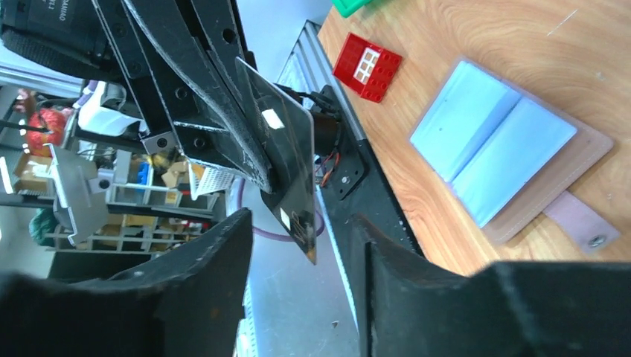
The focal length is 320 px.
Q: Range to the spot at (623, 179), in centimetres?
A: 19.9
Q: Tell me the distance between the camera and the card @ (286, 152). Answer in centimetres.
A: 13.4
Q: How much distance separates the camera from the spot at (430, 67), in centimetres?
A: 35.1
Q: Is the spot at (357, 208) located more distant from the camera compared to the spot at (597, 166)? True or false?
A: true
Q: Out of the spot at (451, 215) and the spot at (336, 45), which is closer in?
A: spot at (451, 215)
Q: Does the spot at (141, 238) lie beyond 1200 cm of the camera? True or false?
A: false
